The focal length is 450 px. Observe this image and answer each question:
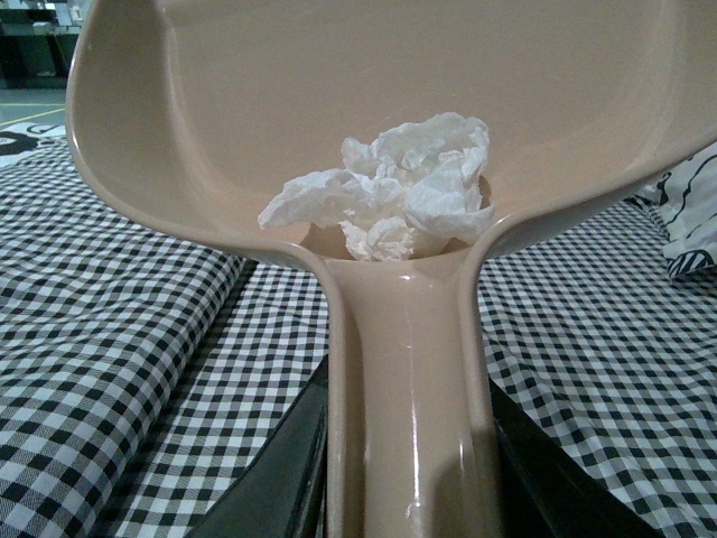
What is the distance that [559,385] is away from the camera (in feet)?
1.462

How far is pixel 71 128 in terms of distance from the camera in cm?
15.4

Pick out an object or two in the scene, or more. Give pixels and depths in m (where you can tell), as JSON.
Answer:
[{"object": "crumpled white tissue", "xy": [392, 189], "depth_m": 0.128}, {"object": "beige dustpan", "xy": [370, 147]}, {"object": "black-and-white checked bedsheet", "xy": [112, 336], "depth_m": 0.396}]

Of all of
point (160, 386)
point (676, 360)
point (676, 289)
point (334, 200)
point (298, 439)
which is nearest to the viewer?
point (298, 439)

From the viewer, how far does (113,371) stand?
358mm

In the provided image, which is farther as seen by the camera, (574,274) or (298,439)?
(574,274)

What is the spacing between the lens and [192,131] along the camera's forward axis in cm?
19.9

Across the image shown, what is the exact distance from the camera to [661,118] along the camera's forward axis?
149 mm

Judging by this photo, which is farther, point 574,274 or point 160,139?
point 574,274

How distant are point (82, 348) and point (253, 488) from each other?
388 millimetres

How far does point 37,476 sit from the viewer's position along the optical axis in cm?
27.4

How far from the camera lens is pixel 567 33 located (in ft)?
0.549

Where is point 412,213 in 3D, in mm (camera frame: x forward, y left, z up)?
(112, -14, 15)

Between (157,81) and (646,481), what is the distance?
42.9 centimetres

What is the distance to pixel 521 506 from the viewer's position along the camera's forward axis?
6.6 cm

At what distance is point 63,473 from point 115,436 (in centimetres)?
4.3

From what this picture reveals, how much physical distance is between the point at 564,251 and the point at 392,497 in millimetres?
737

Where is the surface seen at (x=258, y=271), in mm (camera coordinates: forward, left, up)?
(650, 144, 4)
